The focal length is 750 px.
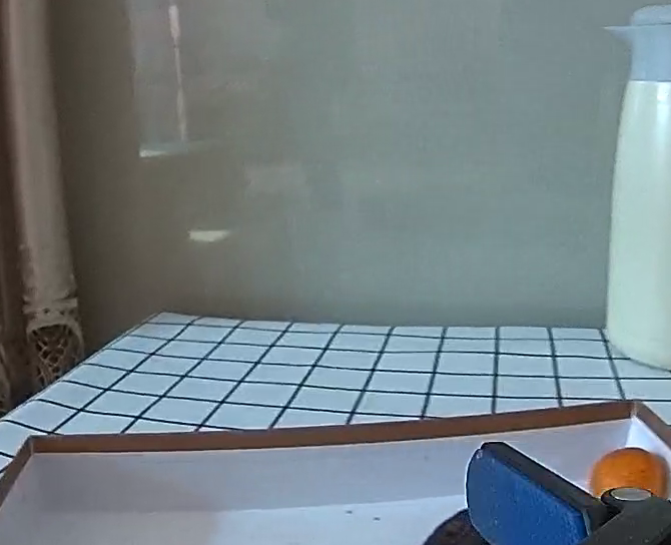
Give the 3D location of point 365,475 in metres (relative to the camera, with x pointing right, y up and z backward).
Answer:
(0.017, -0.106, -0.385)

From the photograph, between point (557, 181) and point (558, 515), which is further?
point (557, 181)

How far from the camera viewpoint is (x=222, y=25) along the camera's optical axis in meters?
0.700

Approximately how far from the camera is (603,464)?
1.187 feet

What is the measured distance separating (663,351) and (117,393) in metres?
0.423

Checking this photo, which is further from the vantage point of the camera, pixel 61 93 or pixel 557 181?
pixel 61 93

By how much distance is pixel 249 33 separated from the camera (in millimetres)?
697

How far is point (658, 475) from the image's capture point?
349 mm

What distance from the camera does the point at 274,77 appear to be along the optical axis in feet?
2.302

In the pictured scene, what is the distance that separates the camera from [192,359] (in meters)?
0.626

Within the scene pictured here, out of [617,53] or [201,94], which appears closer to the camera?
[617,53]

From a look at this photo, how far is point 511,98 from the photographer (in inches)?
25.83

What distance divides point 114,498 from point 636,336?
16.11 inches

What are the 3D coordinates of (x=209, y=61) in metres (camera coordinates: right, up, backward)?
(-0.120, 0.208, -0.711)

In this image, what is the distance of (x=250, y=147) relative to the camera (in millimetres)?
721

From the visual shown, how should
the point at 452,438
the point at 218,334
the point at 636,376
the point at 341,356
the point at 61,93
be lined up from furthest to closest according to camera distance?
the point at 61,93
the point at 218,334
the point at 341,356
the point at 636,376
the point at 452,438

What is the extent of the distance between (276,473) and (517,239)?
385 millimetres

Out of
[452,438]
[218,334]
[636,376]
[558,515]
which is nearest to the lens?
[558,515]

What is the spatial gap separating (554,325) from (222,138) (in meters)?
0.368

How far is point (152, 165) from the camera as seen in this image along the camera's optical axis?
748mm

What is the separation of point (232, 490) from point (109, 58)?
0.521 meters

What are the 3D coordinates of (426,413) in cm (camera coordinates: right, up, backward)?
(6.4, -9.6, -50.9)

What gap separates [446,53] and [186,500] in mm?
463
